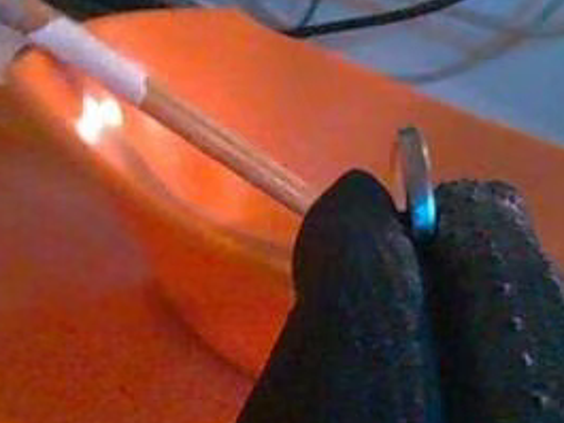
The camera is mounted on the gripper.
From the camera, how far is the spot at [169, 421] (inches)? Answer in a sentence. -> The spot at [169, 421] appears at a camera distance of 8.0 inches.
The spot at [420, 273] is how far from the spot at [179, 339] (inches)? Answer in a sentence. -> The spot at [179, 339] and the spot at [420, 273] are 6.3 inches apart.
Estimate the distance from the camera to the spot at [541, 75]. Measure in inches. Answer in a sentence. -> From the viewpoint of this photo, the spot at [541, 75] is 21.7 inches away.
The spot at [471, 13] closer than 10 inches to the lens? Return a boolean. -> False
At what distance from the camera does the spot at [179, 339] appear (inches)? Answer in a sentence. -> In camera coordinates, the spot at [179, 339] has a depth of 9.1 inches.
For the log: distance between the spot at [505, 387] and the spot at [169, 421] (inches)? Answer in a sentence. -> The distance separating the spot at [505, 387] and the spot at [169, 421] is roughly 5.9 inches.
